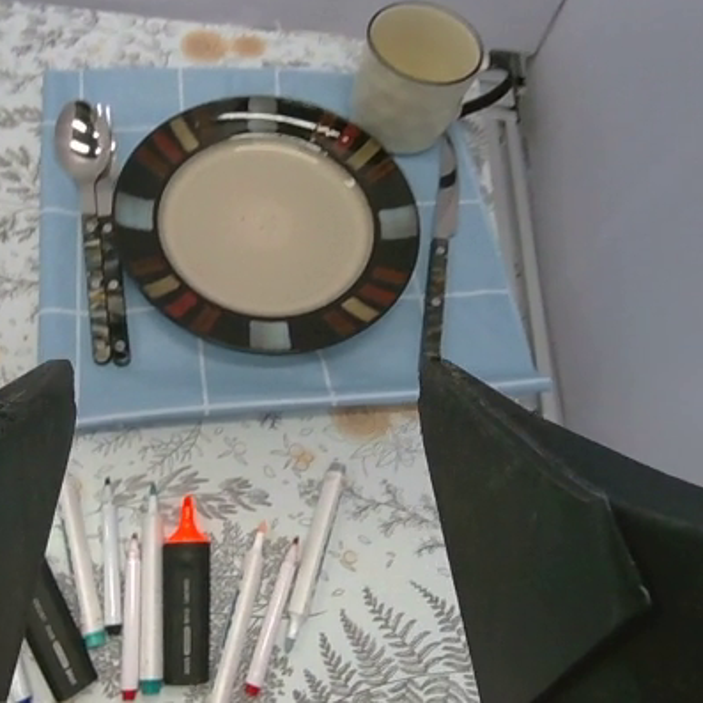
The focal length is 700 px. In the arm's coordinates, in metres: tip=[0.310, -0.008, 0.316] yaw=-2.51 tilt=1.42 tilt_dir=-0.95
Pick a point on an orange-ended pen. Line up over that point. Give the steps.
Orange-ended pen: at (188, 548)
Going straight down, the gripper lands at: (207, 580)
Gap right in the image ≈ -0.012 m
Gap up in the image ≈ 0.016 m
Image right, in the arm's axes = (cos(yaw), sin(yaw)) = (cos(-2.51), sin(-2.51)) = (-0.807, -0.590)
Image up, in the arm's axes = (-sin(yaw), cos(yaw)) = (0.590, -0.807)
Move = gap right · image right + gap up · image up = -0.012 · (-0.807, -0.590) + 0.016 · (0.590, -0.807) = (0.019, -0.006) m
Target = tip + move = (0.310, -0.008) + (0.019, -0.006) = (0.329, -0.014) m
Distance to move = √(0.019² + (-0.006)²) = 0.01992 m
Lined up already (within 0.02 m)? 0.01992 < 0.02, so yes
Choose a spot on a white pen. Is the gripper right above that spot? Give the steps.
White pen: at (314, 544)
Going straight down, the gripper lands at: (207, 580)
Gap right in the image ≈ 0.063 m
Gap up in the image ≈ 0.021 m
Image right, in the arm's axes = (cos(yaw), sin(yaw)) = (cos(-2.51), sin(-2.51)) = (-0.807, -0.590)
Image up, in the arm's axes = (-sin(yaw), cos(yaw)) = (0.590, -0.807)
Move = gap right · image right + gap up · image up = 0.063 · (-0.807, -0.590) + 0.021 · (0.590, -0.807) = (-0.038, -0.054) m
Target = tip + move = (0.310, -0.008) + (-0.038, -0.054) = (0.272, -0.062) m
Distance to move = √((-0.038)² + (-0.054)²) = 0.066 m
Lined up (within 0.02 m)? 0.066 ≥ 0.02, so no
